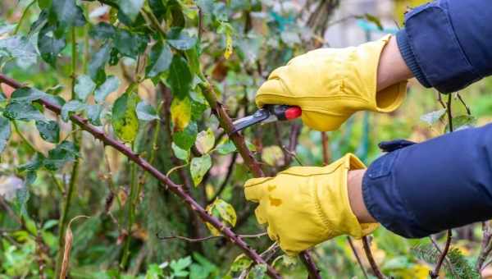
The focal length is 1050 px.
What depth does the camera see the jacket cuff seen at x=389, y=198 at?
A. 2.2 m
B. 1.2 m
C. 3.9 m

B

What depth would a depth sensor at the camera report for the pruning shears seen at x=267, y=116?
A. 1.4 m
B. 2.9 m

A

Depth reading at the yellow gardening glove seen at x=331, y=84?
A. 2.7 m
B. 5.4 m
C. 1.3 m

C

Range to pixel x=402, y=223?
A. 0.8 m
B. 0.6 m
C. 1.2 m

C

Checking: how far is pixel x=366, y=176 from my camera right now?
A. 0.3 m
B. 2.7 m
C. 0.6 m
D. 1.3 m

D

